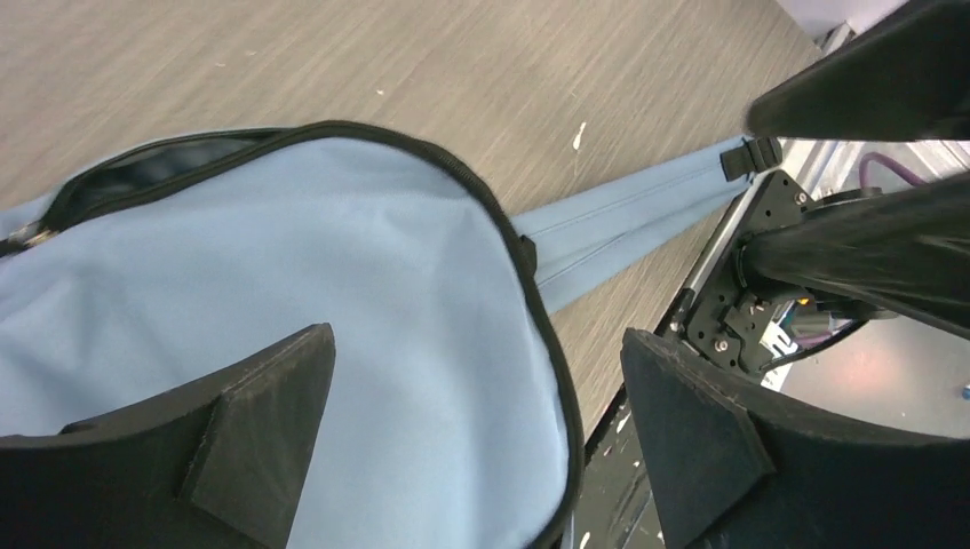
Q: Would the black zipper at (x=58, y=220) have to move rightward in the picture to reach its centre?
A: Yes
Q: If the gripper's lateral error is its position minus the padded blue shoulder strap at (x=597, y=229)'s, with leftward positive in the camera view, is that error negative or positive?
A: Positive
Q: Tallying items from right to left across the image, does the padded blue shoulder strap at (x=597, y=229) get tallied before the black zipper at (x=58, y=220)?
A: Yes
